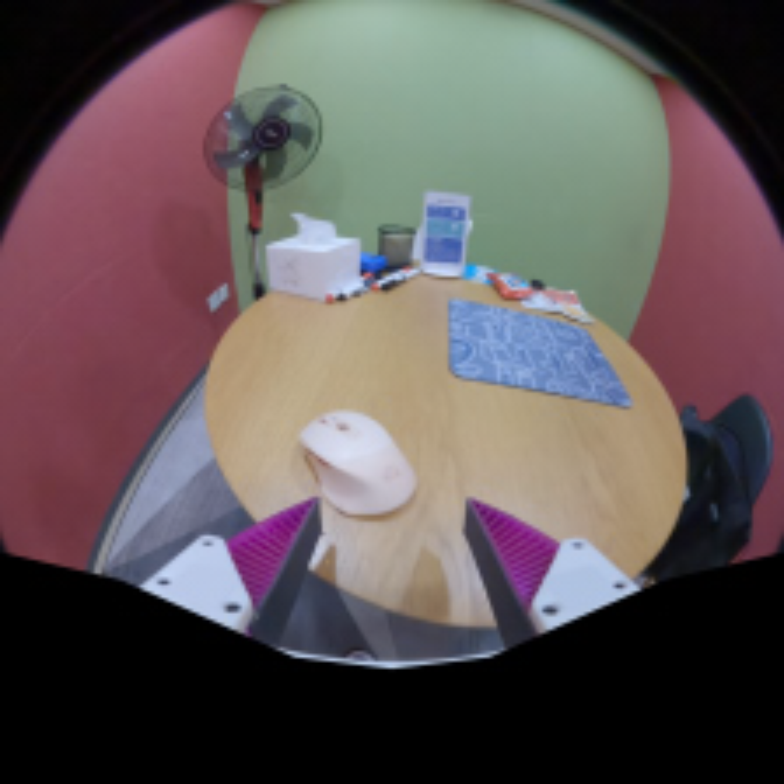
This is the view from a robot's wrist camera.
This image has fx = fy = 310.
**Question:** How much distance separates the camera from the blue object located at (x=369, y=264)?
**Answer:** about 59.6 cm

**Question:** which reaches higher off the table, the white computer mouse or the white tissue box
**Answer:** the white tissue box

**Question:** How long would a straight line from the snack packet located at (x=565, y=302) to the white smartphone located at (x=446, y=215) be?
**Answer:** about 35.0 cm

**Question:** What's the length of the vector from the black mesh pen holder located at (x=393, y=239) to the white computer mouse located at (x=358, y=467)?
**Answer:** about 55.5 cm

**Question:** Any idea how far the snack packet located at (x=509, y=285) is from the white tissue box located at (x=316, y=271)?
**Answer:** about 40.8 cm

